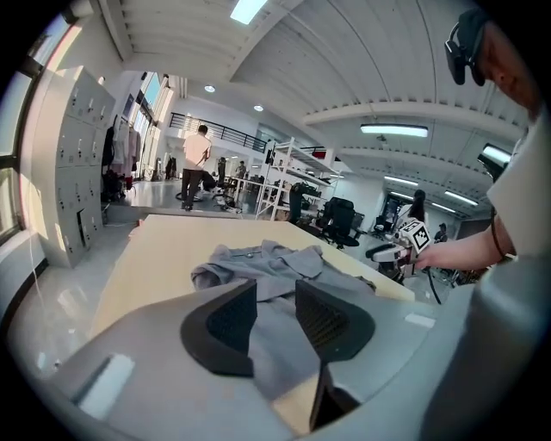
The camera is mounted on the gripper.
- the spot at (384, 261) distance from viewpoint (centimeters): 30.2
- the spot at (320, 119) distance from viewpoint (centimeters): 228.0
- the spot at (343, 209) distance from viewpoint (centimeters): 245.2
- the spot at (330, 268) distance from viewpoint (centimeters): 46.8
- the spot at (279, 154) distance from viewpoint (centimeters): 273.4
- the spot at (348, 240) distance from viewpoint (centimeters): 221.5
